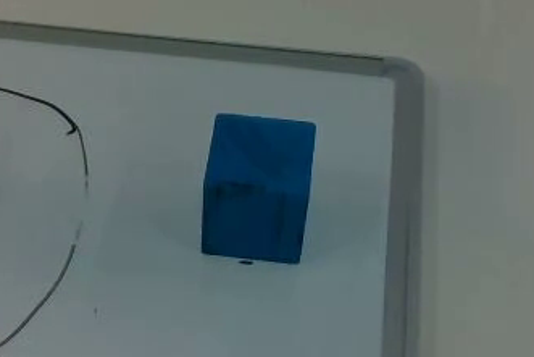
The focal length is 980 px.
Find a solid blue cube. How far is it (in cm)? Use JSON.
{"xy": [260, 157], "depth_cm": 45.6}
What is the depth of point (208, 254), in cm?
48.3
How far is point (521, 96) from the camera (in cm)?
57.0
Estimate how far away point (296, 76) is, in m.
0.573
